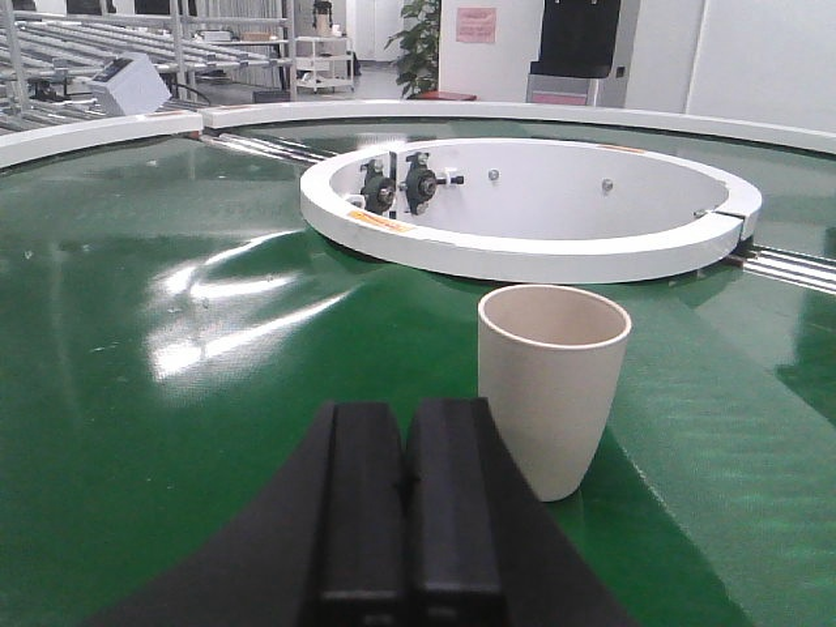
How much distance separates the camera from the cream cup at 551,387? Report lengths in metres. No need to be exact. The distance from the camera to the cream cup at 551,387 is 0.31 m.
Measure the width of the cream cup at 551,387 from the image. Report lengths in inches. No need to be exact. The width of the cream cup at 551,387 is 3 in.
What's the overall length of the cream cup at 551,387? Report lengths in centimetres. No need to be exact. At full length, the cream cup at 551,387 measures close to 12 cm.
